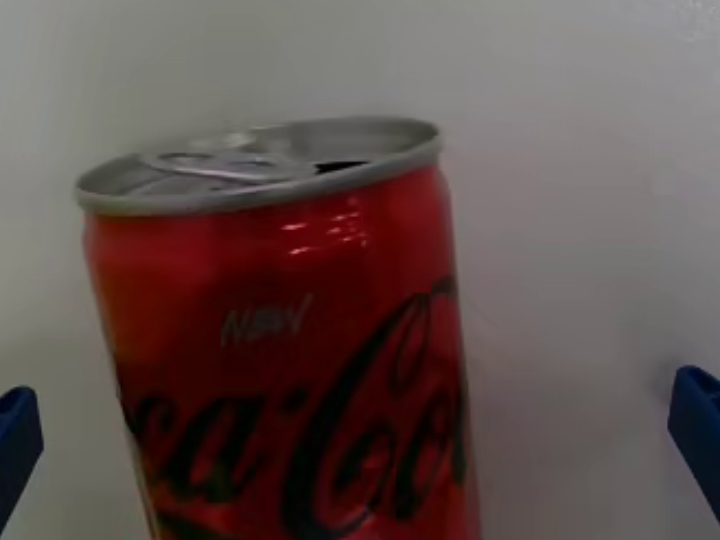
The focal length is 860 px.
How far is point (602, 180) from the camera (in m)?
0.14
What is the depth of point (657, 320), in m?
0.14
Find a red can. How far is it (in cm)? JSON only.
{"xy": [307, 482], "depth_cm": 10.5}
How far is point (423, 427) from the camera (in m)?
0.11
